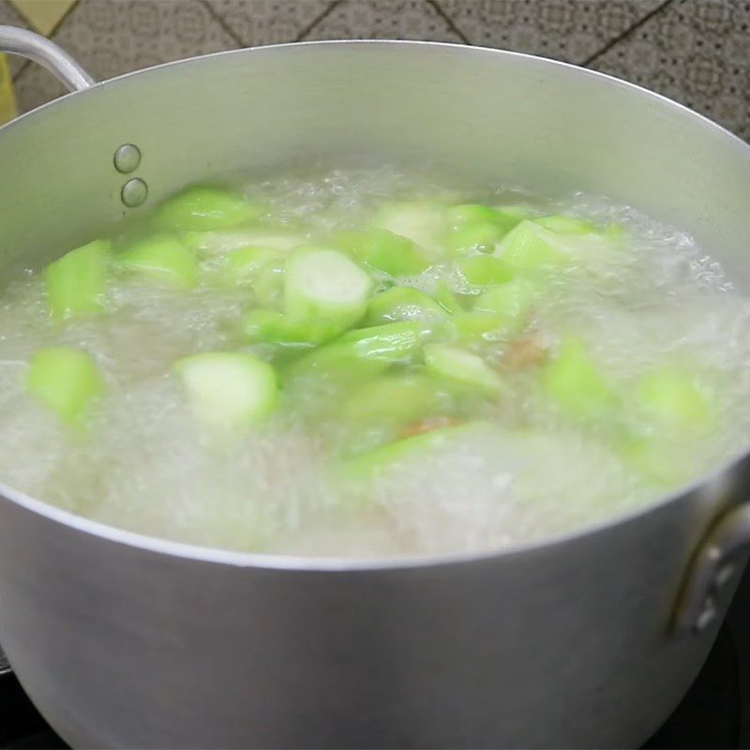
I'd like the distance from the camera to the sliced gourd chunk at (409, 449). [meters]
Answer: 0.551 metres
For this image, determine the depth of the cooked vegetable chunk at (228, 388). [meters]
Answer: 0.592 metres
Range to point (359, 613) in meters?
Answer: 0.446 metres
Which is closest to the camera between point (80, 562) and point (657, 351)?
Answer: Point (80, 562)
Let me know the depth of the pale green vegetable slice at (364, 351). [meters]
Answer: 0.614 metres
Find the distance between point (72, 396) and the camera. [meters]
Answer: 0.592 metres
